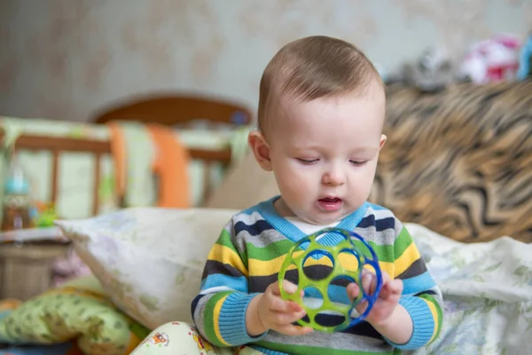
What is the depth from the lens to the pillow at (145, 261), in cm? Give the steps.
Edge pixels: (54, 222), (224, 226)
Actual size parallel to the image plane ~ 28.0 cm
Apparent size = sqrt((224 - 54)**2 + (226 - 222)**2) = 170 px
Focal length ~ 580 px
Distance from the camera = focal length * actual size / apparent size = 580 * 28.0 / 170 = 95.5 cm
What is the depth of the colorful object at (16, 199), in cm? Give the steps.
Edge pixels: (15, 159), (15, 229)
Actual size parallel to the image plane ~ 22.3 cm
Apparent size = 229 - 159 = 70 px
Distance from the camera = focal length * actual size / apparent size = 580 * 22.3 / 70 = 184.8 cm
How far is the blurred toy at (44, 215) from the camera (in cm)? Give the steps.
Edge pixels: (45, 201), (45, 227)
Actual size parallel to the image plane ~ 8.3 cm
Apparent size = 227 - 201 = 26 px
Distance from the camera = focal length * actual size / apparent size = 580 * 8.3 / 26 = 185.2 cm
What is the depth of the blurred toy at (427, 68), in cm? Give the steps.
Edge pixels: (399, 70), (455, 70)
Actual size parallel to the image plane ~ 14.4 cm
Apparent size = 455 - 399 = 56 px
Distance from the camera = focal length * actual size / apparent size = 580 * 14.4 / 56 = 149.1 cm
